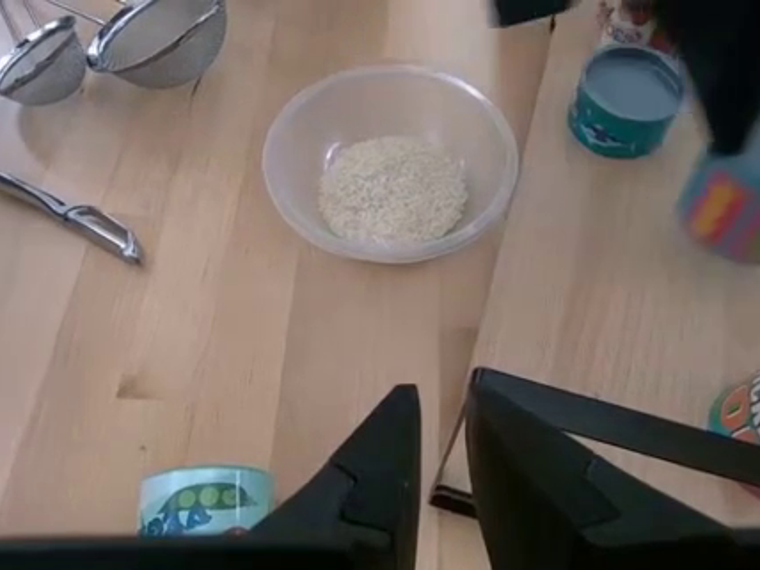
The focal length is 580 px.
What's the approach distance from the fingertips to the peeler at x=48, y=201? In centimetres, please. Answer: Around 28.2 cm to go.
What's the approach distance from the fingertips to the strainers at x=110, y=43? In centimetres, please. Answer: Around 37.0 cm to go.
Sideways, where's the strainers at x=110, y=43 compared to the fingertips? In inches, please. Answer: Best guess: 8.6 in to the left.
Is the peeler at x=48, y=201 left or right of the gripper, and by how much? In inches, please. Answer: Something like 9.3 in to the left.
